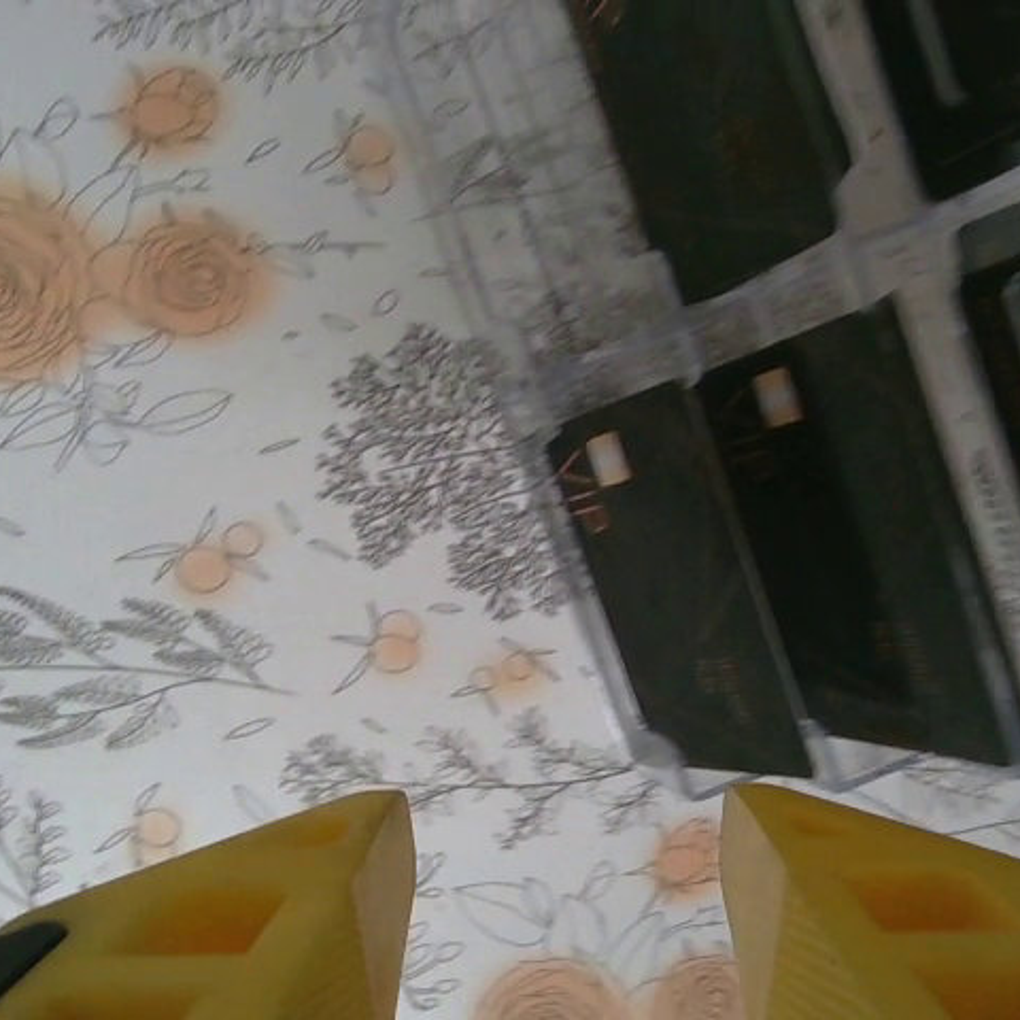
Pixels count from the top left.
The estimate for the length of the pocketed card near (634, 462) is 8.1 cm.
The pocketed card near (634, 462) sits 17.4 cm from the camera.
